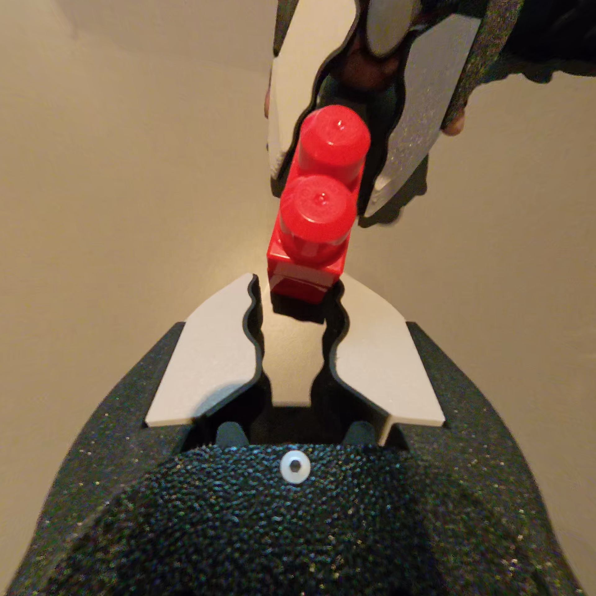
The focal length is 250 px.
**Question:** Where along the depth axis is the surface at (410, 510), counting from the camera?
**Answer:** Its depth is about 4.5 cm.

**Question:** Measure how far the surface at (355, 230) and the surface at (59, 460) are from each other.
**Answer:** 20.5 cm

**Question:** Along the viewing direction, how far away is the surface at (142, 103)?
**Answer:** Looks like 18.0 cm.

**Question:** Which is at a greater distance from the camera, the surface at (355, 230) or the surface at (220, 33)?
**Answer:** The surface at (220, 33) is further.

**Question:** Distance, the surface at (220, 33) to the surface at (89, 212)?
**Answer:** Just about 18.1 cm.

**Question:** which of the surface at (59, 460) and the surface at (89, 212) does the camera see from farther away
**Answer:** It's the surface at (89, 212).

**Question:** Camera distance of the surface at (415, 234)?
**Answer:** It's 17.2 cm away.

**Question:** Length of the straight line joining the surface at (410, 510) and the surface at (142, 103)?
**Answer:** Straight line: 26.0 cm.

